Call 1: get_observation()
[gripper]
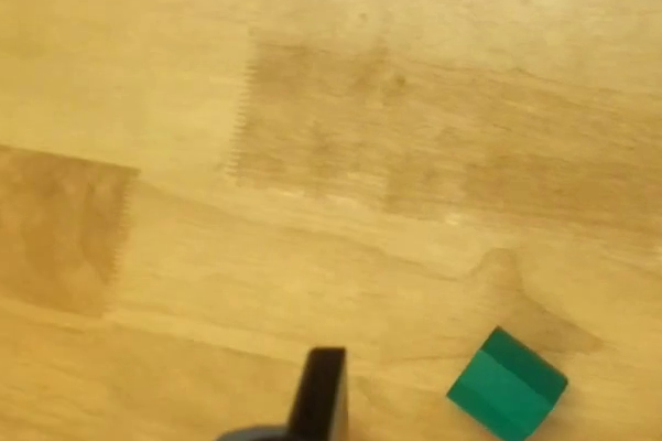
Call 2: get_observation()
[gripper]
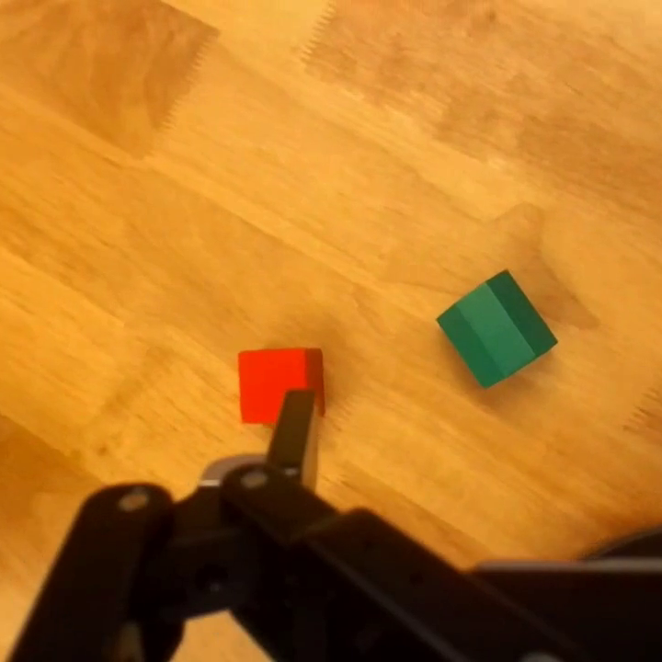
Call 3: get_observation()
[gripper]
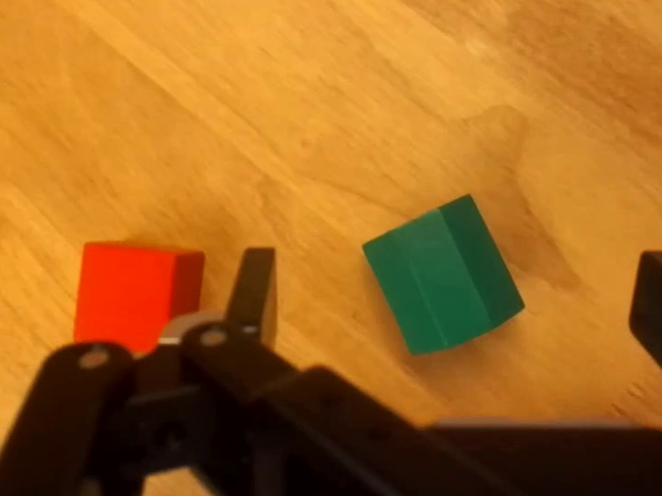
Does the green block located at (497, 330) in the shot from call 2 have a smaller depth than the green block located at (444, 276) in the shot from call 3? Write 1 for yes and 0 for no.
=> 0
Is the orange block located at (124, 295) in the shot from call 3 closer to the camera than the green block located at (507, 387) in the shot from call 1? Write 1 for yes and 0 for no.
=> 1
